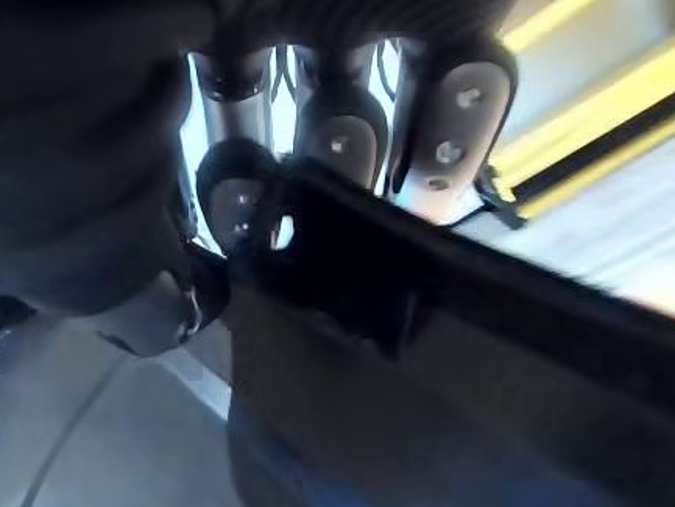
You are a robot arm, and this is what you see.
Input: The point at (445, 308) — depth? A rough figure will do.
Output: Looks like 0.09 m.
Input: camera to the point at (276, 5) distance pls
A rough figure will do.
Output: Estimated at 0.06 m.
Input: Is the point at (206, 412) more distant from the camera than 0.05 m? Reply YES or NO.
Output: YES.
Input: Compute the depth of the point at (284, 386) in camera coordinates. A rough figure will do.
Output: 0.10 m, roughly.
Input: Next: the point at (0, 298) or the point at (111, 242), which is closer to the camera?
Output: I'd say the point at (111, 242).
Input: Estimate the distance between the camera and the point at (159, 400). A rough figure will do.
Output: I'd say 0.11 m.
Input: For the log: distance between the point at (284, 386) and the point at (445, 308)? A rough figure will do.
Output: 0.04 m
